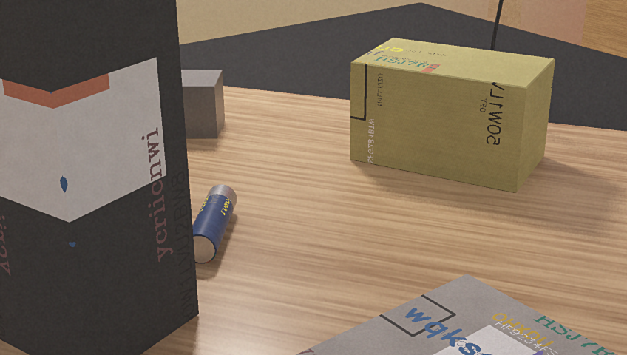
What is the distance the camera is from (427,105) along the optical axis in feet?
1.803

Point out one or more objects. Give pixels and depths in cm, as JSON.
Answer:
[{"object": "battery", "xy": [212, 222], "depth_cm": 47.2}]

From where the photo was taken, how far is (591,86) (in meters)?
0.740

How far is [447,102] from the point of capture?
54.2 cm

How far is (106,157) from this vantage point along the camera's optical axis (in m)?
0.342

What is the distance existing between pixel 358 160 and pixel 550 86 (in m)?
0.139

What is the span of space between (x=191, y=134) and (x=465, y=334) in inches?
12.74

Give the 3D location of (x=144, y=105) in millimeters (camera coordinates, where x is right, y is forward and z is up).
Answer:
(-70, 353, 30)

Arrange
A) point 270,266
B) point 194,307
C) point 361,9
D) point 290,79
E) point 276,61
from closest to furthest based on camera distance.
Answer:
1. point 194,307
2. point 270,266
3. point 290,79
4. point 276,61
5. point 361,9

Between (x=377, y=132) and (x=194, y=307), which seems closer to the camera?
(x=194, y=307)

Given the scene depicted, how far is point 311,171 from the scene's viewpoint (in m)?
0.576

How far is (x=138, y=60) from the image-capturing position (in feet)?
1.129

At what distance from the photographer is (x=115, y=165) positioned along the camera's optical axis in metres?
0.347

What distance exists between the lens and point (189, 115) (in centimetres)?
62.6

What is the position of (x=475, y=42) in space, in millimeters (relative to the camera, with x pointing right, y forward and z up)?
(167, 874, 139)

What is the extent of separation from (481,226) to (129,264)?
0.225 meters

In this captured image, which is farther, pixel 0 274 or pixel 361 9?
pixel 361 9

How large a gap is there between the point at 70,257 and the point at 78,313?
0.027 meters
